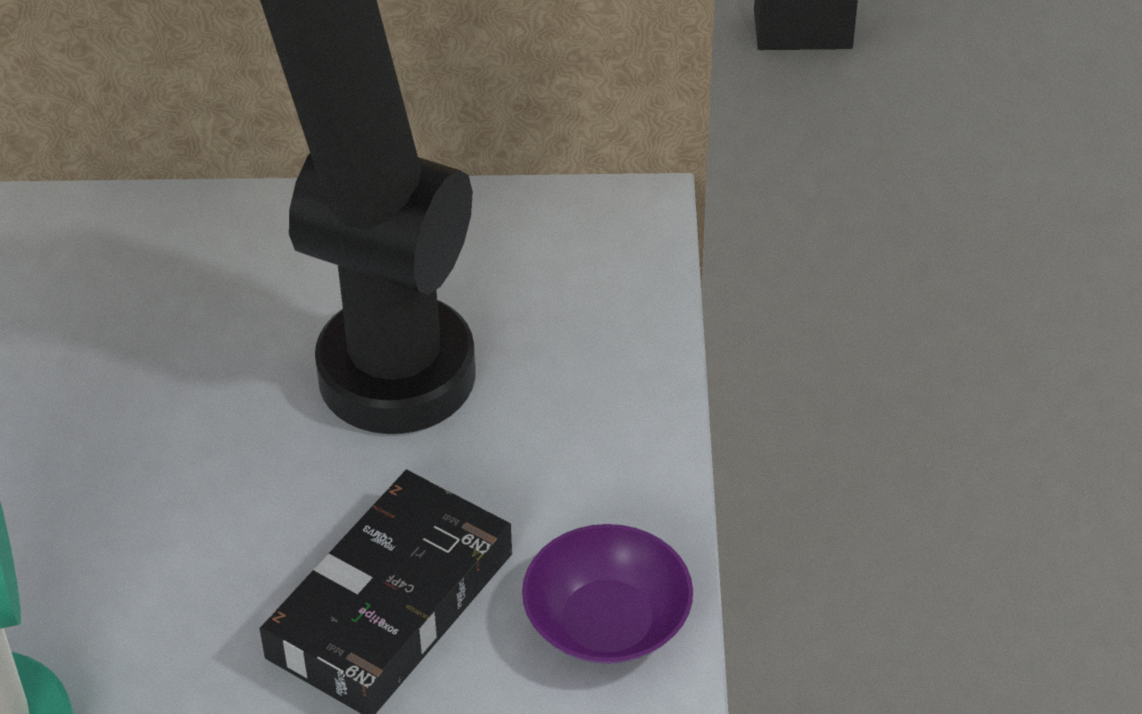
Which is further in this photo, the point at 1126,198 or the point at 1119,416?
the point at 1126,198

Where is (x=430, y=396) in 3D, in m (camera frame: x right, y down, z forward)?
(-0.098, 0.028, 1.612)

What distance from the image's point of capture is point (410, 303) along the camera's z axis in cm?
157.1

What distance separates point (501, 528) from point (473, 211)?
34.2 centimetres

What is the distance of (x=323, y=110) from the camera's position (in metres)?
1.401

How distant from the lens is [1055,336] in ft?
8.516

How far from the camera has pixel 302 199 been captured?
1.520 meters

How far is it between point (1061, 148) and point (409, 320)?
1.431 meters

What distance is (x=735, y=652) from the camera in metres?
2.307

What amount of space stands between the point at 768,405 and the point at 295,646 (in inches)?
44.89

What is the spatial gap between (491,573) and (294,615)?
0.451 feet

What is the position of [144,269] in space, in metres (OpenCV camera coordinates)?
(-0.321, -0.066, 1.746)

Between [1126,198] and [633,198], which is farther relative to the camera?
[1126,198]

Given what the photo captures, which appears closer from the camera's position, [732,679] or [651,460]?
[651,460]

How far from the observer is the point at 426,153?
1795 mm

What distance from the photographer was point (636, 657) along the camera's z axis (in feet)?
4.800

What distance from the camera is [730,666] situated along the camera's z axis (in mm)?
2296

